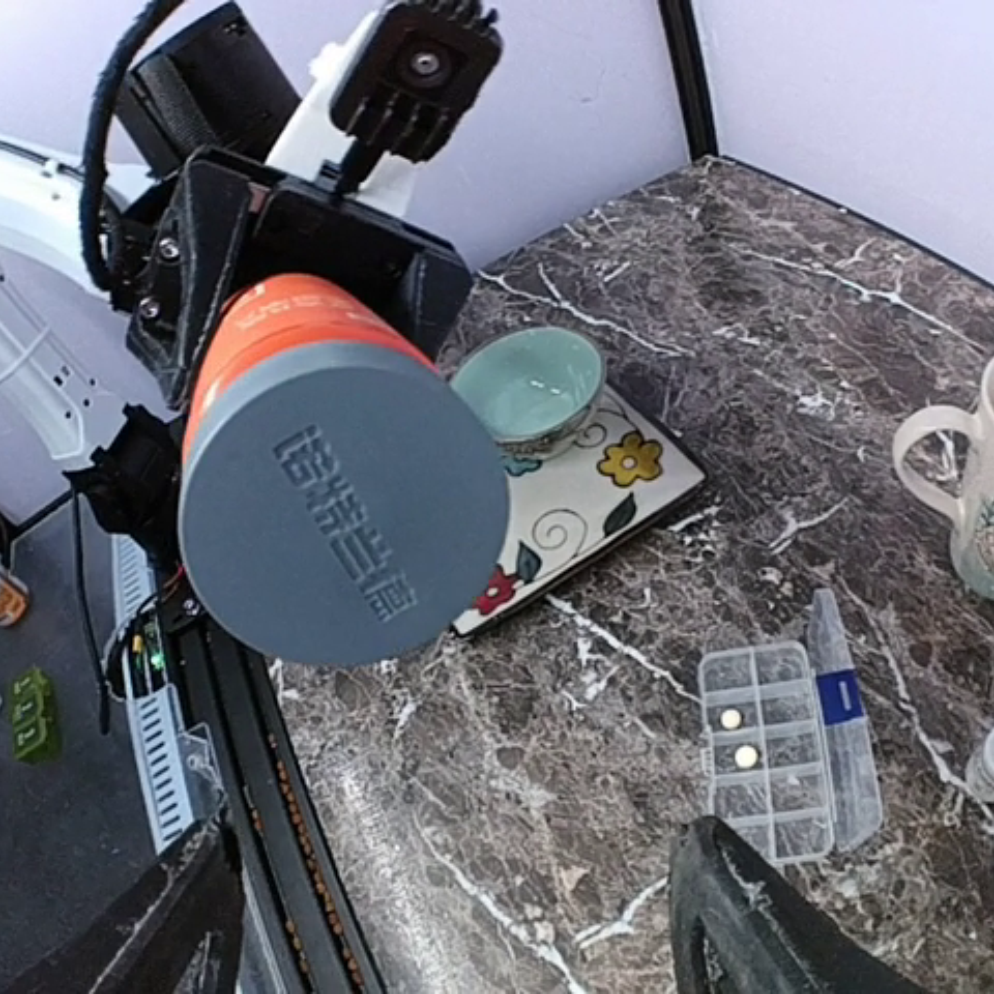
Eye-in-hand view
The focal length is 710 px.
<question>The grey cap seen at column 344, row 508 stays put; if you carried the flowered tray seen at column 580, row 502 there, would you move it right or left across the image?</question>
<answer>left</answer>
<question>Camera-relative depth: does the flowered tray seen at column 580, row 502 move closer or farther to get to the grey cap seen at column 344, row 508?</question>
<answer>closer</answer>
